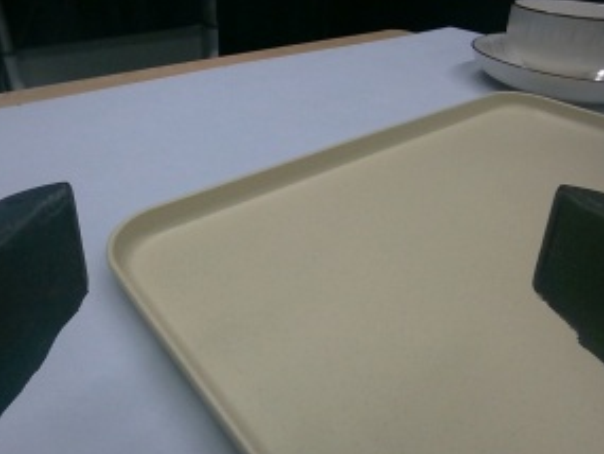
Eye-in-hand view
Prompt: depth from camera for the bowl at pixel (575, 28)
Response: Approx. 43.3 cm.

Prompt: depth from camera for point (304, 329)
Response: Approx. 18.6 cm.

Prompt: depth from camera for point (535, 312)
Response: Approx. 20.3 cm.

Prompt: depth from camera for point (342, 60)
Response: Approx. 52.2 cm.

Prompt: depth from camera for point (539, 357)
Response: Approx. 18.3 cm.

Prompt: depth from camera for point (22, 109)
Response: Approx. 35.9 cm.

